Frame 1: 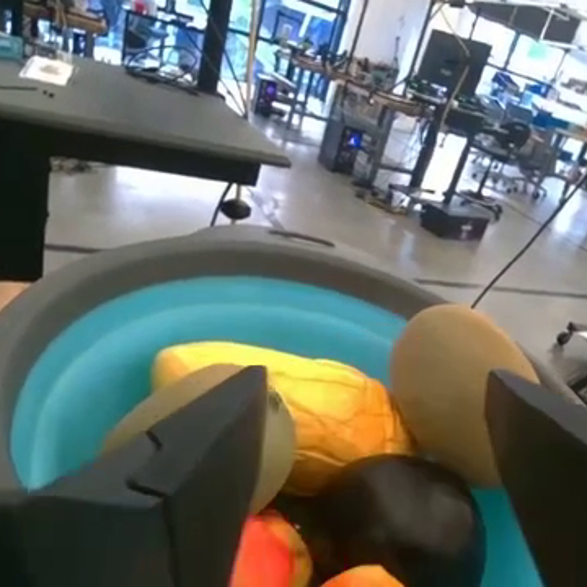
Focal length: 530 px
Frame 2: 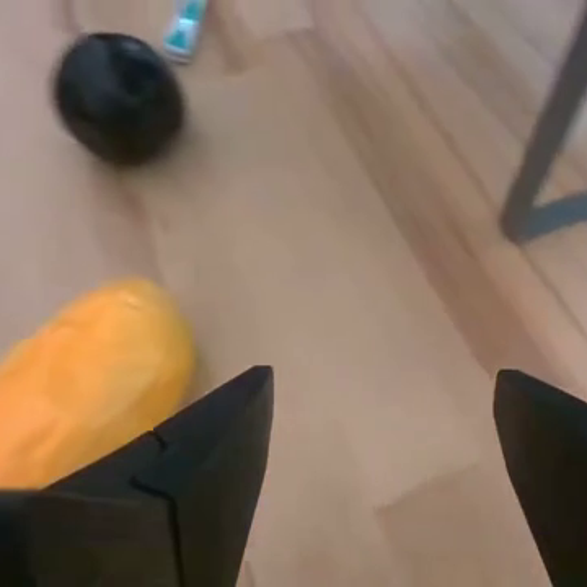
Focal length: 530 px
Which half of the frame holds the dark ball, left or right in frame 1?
right

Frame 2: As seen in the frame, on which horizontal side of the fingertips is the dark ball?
left

